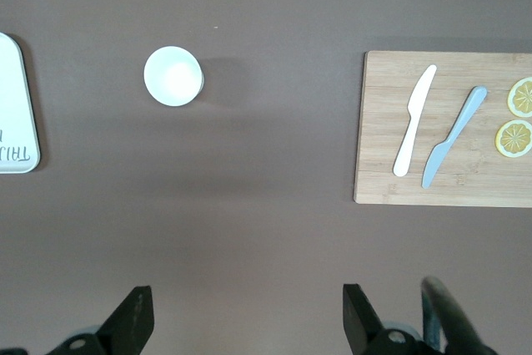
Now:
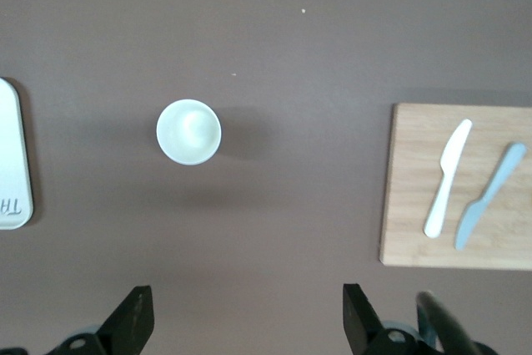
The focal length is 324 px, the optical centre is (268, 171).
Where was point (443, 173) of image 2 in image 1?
[410, 116]
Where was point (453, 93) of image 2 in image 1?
[420, 40]
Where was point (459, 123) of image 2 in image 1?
[425, 68]
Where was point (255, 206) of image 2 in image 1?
[239, 150]
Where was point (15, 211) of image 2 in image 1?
[24, 158]
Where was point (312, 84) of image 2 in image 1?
[288, 35]
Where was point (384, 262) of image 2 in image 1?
[357, 201]
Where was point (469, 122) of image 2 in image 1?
[435, 67]
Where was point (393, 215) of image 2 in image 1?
[365, 156]
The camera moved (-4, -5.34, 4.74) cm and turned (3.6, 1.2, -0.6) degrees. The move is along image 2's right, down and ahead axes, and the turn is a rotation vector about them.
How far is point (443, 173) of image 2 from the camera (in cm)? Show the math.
In image 1: (410, 116)
Lens distortion: small
Corrected for the turn = (410, 116) rotated by (-3.6, -1.2, 0.6) degrees = (401, 139)
Shift in x = 401 - 443 = -42 px
Pixels from centre = 401 - 268 = 133 px
Depth = (focal length × move right - pixels from centre × move ahead) / shift = (324 × (-4) - 133 × 4.74) / (-42) = (-1296 - 630.42) / (-42) = -1926.42 / (-42) = 45.9 cm
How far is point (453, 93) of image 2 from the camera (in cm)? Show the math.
In image 1: (420, 40)
Lens distortion: small
Corrected for the turn = (420, 40) rotated by (-3.6, -1.2, 0.6) degrees = (410, 66)
Shift in x = 410 - 453 = -43 px
Pixels from centre = 410 - 268 = 142 px
Depth = (focal length × move right - pixels from centre × move ahead) / shift = (324 × (-4) - 142 × 4.74) / (-43) = (-1296 - 673.08) / (-43) = -1969.08 / (-43) = 45.8 cm
